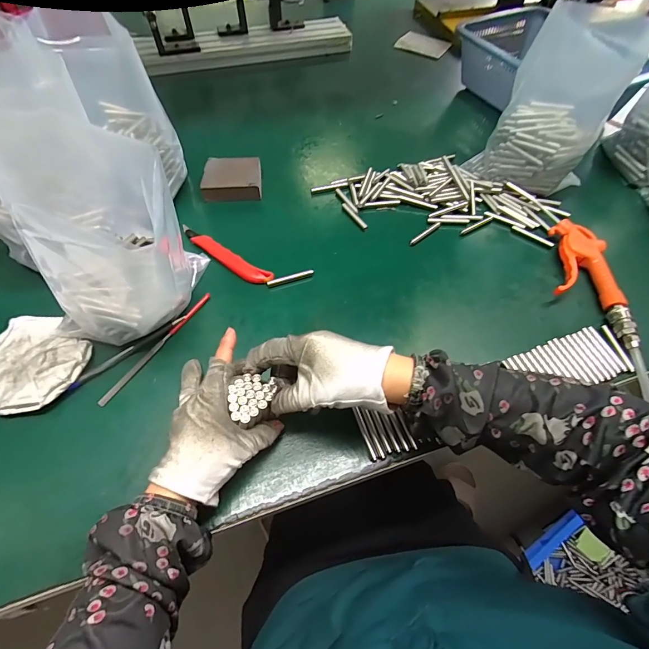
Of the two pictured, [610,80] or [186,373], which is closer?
[186,373]

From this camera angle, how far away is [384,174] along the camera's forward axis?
0.570 m

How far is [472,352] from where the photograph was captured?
0.401 m

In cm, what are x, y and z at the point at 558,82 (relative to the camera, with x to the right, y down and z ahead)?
(32.5, -33.4, 50.0)

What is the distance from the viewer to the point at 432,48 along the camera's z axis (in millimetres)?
859

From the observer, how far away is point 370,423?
34.9 centimetres

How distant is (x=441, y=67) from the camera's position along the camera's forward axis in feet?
2.632

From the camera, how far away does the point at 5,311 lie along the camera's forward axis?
0.455 m

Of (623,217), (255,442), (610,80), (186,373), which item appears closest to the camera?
(255,442)

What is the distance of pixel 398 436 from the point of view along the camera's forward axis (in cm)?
34.2

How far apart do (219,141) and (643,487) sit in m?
0.725

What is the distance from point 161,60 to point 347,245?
0.599 metres

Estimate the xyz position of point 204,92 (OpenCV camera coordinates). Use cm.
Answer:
(-25.6, -49.8, 80.4)

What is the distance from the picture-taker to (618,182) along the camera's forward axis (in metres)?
0.587

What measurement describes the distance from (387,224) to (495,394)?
325 mm

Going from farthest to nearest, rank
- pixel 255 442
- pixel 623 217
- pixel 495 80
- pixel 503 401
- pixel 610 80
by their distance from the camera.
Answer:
pixel 495 80 > pixel 623 217 > pixel 610 80 > pixel 255 442 > pixel 503 401

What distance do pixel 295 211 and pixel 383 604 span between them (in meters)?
0.483

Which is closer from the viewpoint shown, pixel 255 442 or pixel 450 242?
pixel 255 442

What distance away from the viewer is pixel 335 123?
0.673m

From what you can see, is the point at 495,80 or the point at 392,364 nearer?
the point at 392,364

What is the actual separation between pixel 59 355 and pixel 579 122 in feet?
2.350

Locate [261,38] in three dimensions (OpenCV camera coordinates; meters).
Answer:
(-0.136, -0.627, 0.819)

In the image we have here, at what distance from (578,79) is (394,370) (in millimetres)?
506
